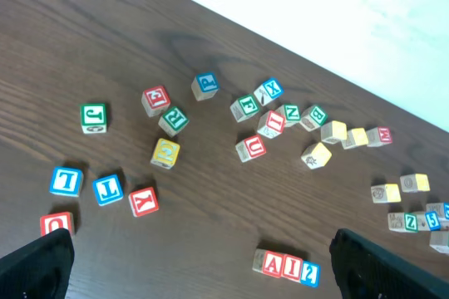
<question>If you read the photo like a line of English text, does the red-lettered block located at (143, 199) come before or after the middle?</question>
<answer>before</answer>
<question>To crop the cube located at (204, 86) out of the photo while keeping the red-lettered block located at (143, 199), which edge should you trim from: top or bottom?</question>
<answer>top</answer>
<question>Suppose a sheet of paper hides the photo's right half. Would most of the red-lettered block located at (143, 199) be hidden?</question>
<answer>no</answer>
